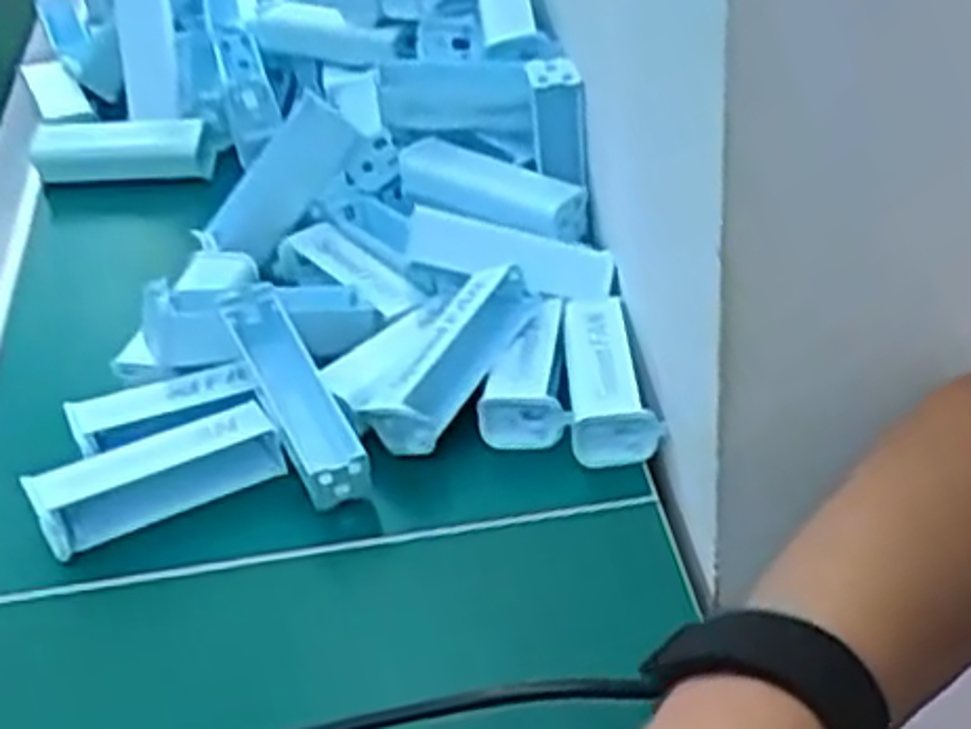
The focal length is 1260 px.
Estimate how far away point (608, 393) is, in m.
0.579
